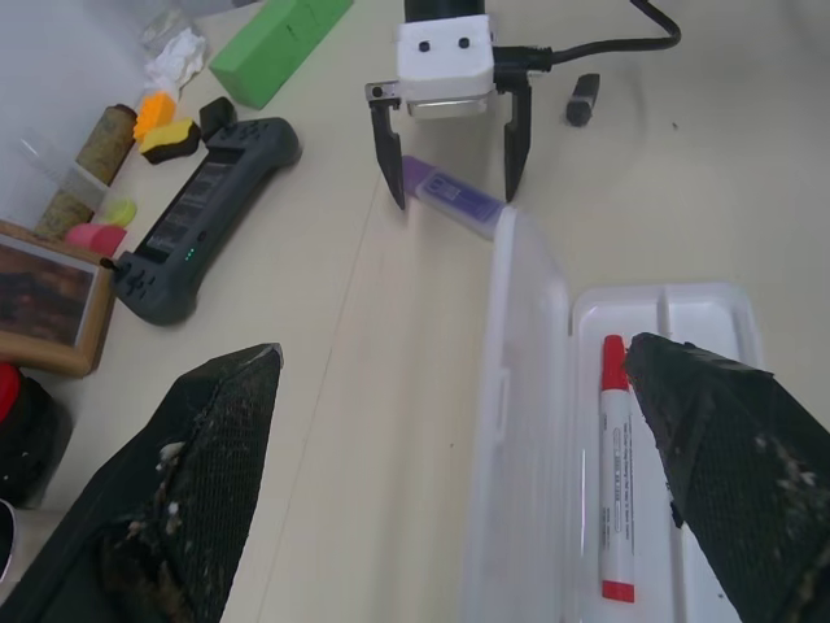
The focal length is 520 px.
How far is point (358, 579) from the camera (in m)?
0.283
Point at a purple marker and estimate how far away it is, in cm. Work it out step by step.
Position in the image: (464, 204)
Endpoints: (441, 210), (457, 180)
Size in the image = sqrt((457 - 441)^2 + (210 - 180)^2) = 34 px
Physical size: about 2.5 cm
Distance = focal length * physical size / size in the image = 520 * 2.5 / 34 = 38.2 cm
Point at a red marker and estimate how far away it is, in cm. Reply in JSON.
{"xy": [615, 401], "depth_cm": 26.7}
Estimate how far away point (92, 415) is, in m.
0.445
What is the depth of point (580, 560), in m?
0.241
